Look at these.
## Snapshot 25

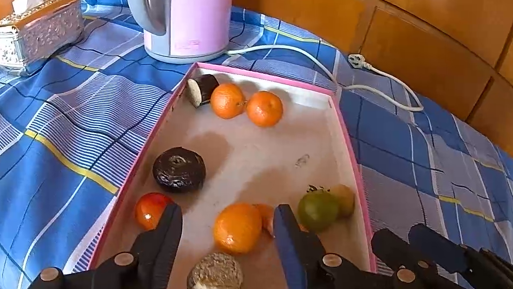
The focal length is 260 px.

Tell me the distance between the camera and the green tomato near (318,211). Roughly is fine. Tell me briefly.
18 centimetres or so.

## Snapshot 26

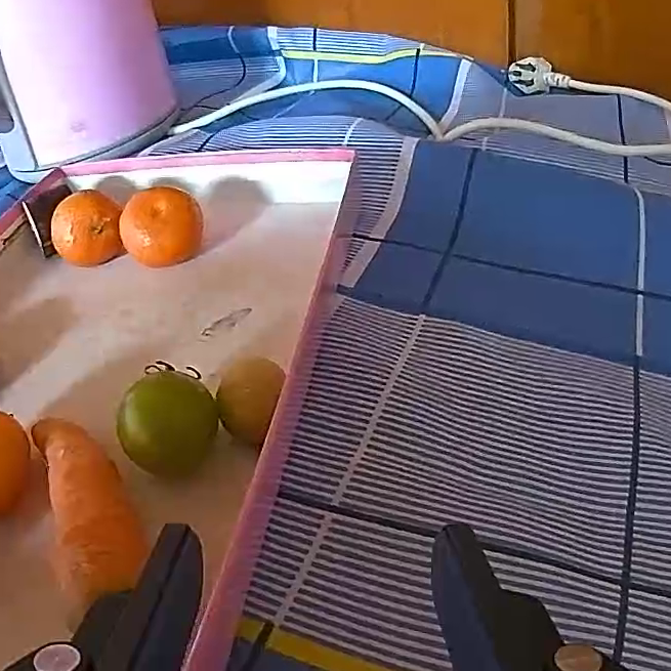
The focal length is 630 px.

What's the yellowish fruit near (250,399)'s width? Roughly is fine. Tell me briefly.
Looks like 2 centimetres.

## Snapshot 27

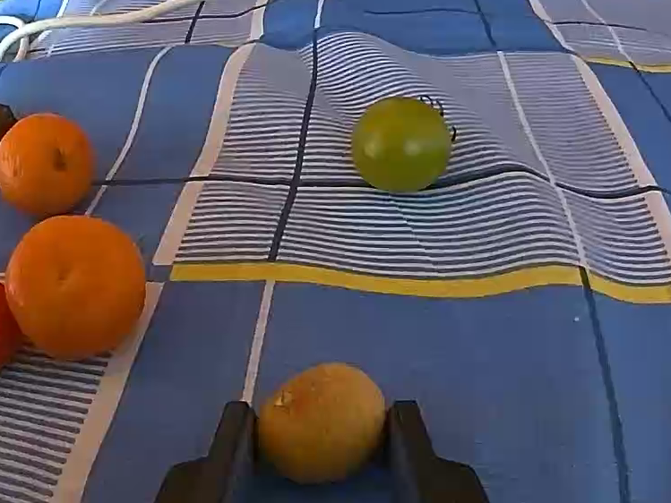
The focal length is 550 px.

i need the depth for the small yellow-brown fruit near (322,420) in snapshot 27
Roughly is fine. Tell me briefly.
Roughly 11 centimetres.

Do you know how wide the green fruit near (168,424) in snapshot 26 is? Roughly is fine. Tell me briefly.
3 centimetres or so.

